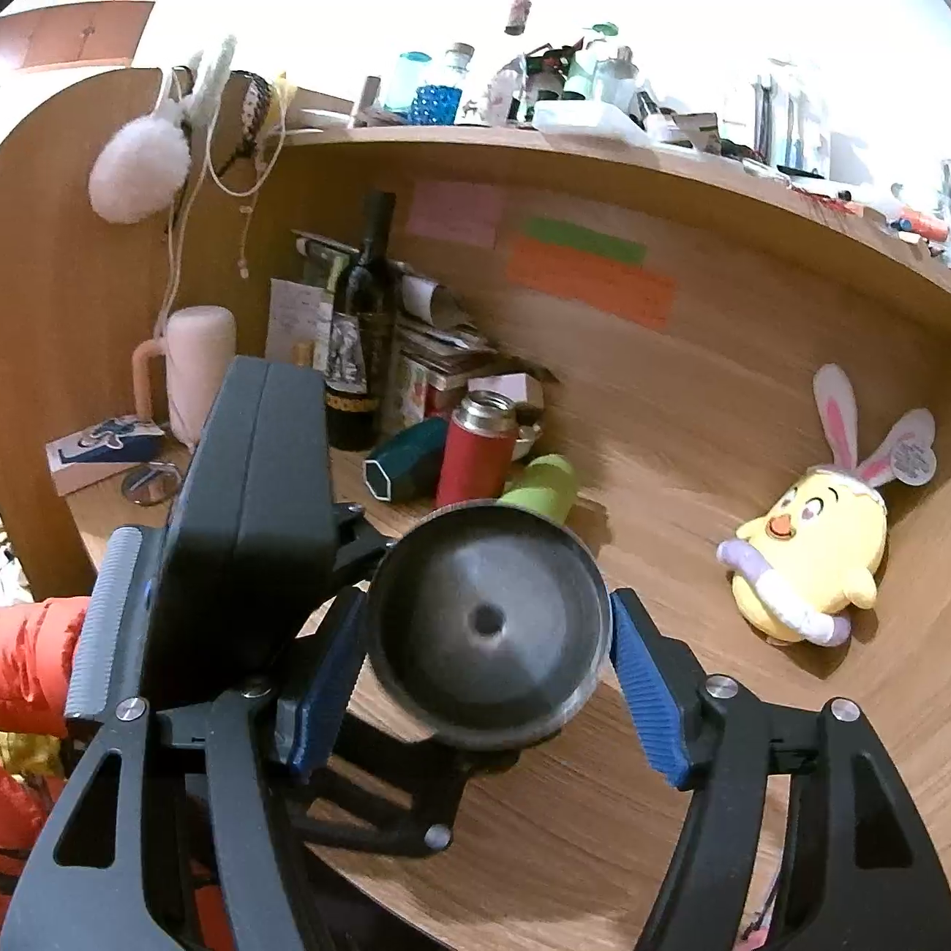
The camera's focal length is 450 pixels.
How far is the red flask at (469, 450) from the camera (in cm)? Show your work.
Real span ~ 6.2 cm
Endpoints: (445, 445), (512, 459)
Span in the image = sqrt((512 - 445)**2 + (459 - 445)**2) = 68 px
Depth = focal length * real span / span in the image = 450 * 6.2 / 68 = 41.0 cm
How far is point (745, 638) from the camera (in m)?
0.37
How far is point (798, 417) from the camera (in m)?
0.41
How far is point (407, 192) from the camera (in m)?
0.56
